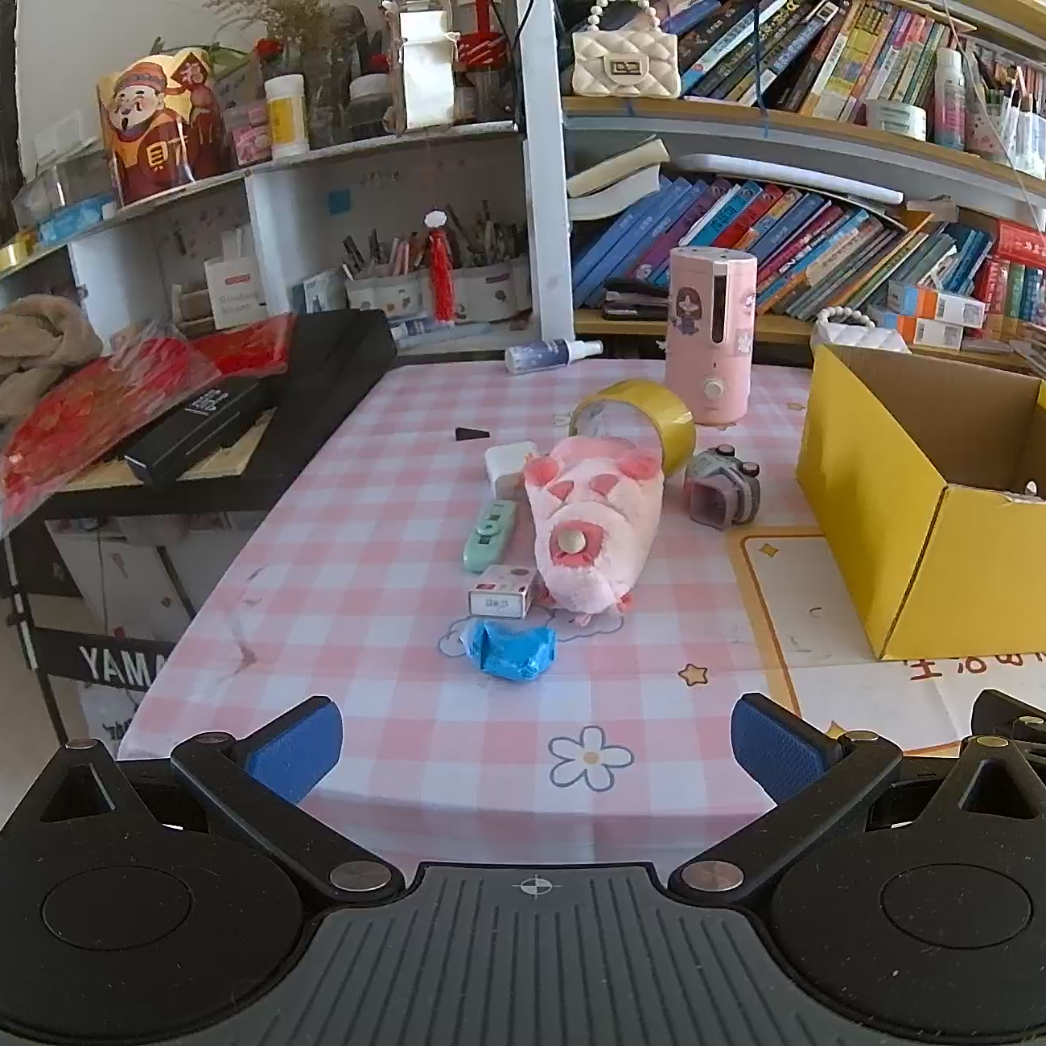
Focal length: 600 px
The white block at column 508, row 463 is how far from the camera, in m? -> 0.461
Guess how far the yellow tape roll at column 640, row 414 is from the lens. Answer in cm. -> 41.3
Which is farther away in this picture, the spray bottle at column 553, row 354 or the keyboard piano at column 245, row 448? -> spray bottle
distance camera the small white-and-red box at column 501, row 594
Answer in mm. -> 326
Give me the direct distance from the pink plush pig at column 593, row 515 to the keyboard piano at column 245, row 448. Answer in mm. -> 404
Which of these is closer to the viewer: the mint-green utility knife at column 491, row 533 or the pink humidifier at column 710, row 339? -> mint-green utility knife
